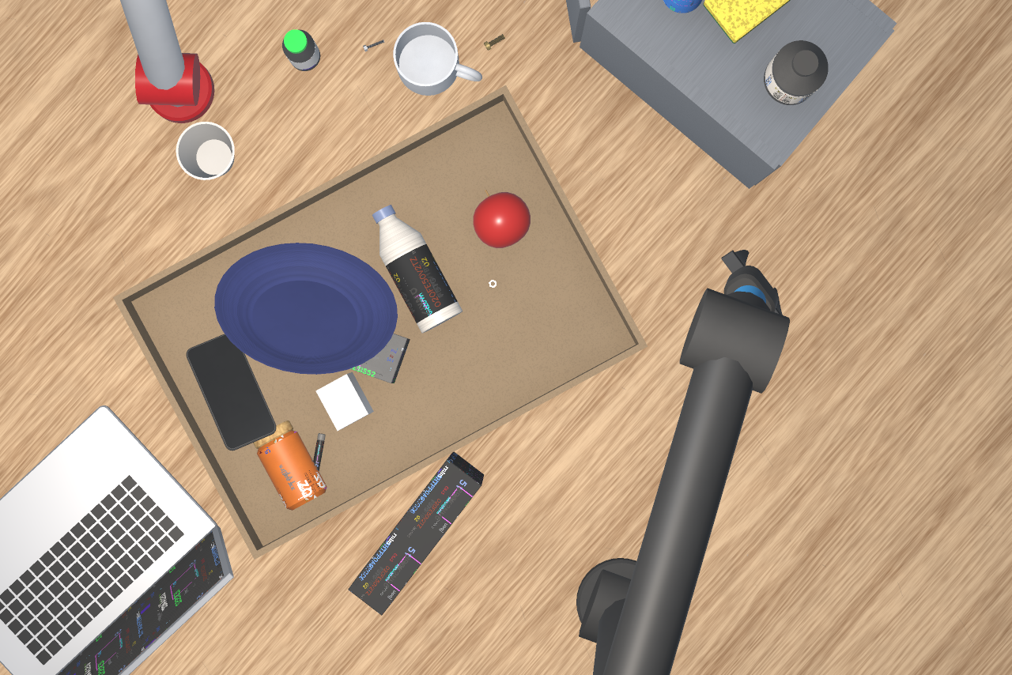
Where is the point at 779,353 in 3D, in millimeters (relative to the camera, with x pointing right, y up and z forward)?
(308, -18, 2424)

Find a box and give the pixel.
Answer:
[417,533]

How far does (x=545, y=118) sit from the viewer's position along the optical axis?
2964 mm

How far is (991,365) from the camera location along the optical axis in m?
2.958

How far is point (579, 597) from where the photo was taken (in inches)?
115.00

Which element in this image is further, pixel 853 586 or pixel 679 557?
pixel 853 586

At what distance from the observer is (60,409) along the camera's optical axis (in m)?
2.959

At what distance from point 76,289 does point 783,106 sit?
1.004 metres

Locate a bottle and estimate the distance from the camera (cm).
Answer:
[415, 272], 289.5 cm

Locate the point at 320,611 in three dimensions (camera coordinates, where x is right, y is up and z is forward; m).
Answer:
(-0.255, -0.377, 2.954)

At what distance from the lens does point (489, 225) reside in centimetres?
288.6

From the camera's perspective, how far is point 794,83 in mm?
2569

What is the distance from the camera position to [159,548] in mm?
2943

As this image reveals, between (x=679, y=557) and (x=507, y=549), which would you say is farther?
(x=507, y=549)

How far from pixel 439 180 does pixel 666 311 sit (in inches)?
14.25

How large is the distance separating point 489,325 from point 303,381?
26.8 cm

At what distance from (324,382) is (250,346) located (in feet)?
0.658

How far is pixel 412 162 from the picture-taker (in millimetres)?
2961
